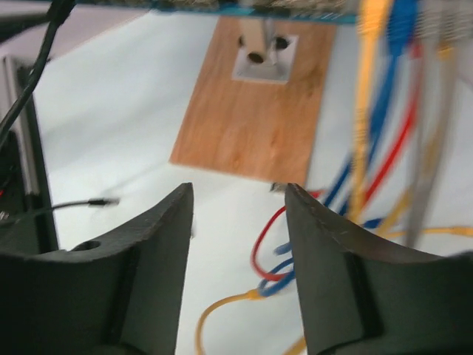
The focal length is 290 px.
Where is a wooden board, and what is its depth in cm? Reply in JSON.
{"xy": [250, 129], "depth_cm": 47.5}
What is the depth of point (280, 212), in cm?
42.1
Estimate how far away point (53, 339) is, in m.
0.04
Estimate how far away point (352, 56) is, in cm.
49.6
